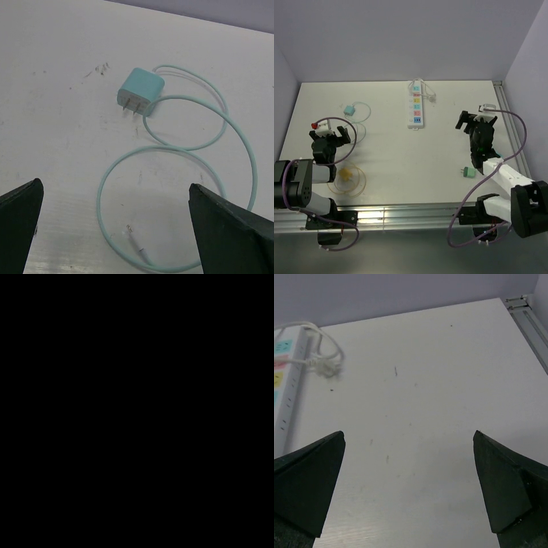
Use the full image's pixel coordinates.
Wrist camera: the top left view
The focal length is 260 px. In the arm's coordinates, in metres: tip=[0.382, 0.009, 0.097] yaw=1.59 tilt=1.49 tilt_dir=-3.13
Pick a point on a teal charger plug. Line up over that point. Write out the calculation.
Teal charger plug: at (140, 92)
Where the gripper would land: (104, 233)
Gap right in the picture ≈ 0.027 m
Gap up in the picture ≈ 0.146 m
Picture right, in the arm's axes = (cos(yaw), sin(yaw)) = (cos(1.59), sin(1.59)) = (-0.019, 1.000)
Picture up, in the arm's axes = (-sin(yaw), cos(yaw)) = (-1.000, -0.019)
Move = gap right × picture right + gap up × picture up = 0.027 × (-0.019, 1.000) + 0.146 × (-1.000, -0.019) = (-0.147, 0.024) m
Target = tip + move = (0.382, 0.009) + (-0.147, 0.024) = (0.235, 0.033) m
Length of the move = √((-0.147)² + 0.024²) = 0.149 m
Lined up already (within 0.02 m)? 0.149 ≥ 0.02, so no
